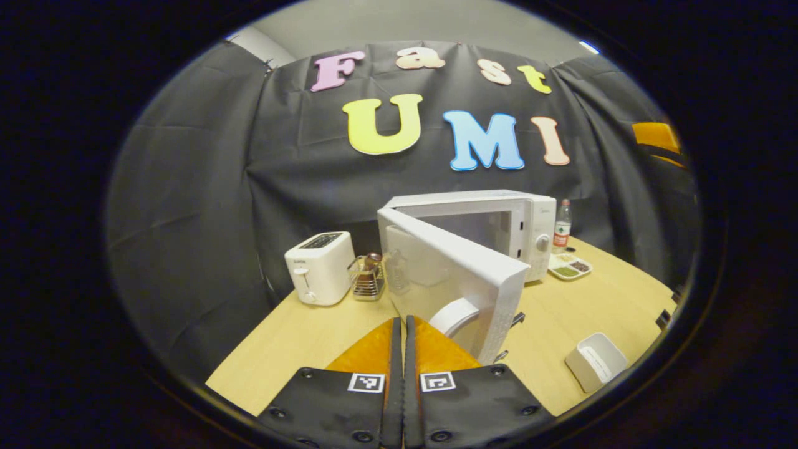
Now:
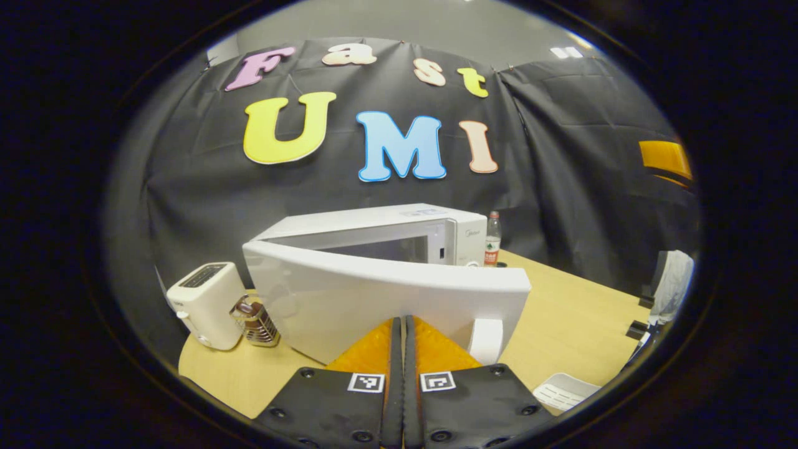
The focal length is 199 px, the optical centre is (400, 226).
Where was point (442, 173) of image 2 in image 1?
[521, 164]
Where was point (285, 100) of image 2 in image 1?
[378, 100]
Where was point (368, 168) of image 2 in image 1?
[458, 159]
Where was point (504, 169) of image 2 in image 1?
[575, 161]
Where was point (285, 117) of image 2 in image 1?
[381, 115]
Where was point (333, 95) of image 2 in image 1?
[419, 96]
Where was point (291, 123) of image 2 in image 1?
[387, 120]
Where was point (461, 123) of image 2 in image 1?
[533, 119]
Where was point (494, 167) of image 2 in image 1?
[566, 159]
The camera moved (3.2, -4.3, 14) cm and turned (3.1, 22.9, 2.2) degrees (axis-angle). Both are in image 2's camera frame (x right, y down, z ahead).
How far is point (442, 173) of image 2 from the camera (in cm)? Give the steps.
Same point in image 1: (521, 164)
Lens distortion: too large to triangulate
Depth ≈ 78.6 cm
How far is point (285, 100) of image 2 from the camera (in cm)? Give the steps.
Same point in image 1: (378, 100)
Lens distortion: too large to triangulate
Depth ≈ 50.1 cm
